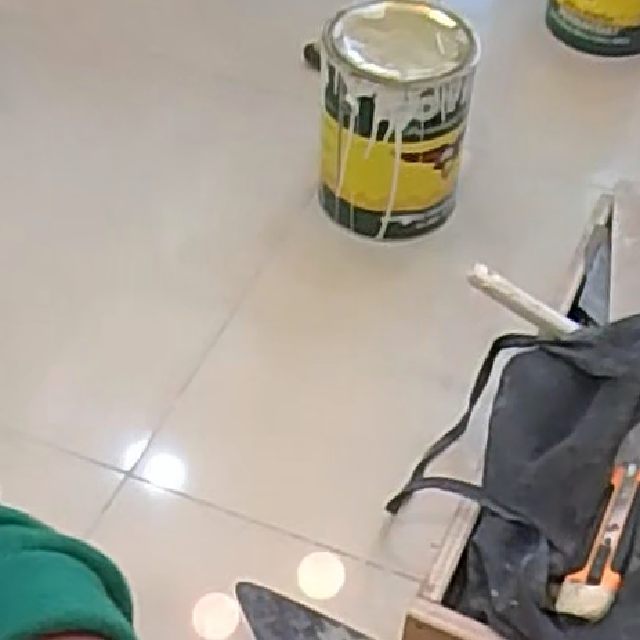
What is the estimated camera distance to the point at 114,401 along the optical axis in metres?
1.73

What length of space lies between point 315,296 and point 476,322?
0.21 meters

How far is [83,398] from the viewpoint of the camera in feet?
5.71

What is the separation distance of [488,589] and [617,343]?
241 millimetres

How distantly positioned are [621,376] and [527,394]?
0.272ft

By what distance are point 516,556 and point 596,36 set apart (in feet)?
2.90

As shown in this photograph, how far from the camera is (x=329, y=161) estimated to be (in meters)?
1.15

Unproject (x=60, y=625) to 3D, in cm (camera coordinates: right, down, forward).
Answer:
(-6.5, 7.7, 25.3)

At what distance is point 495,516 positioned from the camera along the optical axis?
0.78 meters

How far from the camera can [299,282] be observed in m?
1.30

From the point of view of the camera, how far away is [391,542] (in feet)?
2.98

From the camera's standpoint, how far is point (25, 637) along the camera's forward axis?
0.24 meters

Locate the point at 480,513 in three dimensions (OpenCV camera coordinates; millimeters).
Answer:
(127, 154, 790)

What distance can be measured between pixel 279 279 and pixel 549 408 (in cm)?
55.4

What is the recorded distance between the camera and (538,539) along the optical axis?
2.492 ft

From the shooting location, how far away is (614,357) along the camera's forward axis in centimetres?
82.7

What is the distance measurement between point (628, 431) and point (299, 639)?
1.035ft

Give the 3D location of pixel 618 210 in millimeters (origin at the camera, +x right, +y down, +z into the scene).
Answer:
(302, -108, 1028)
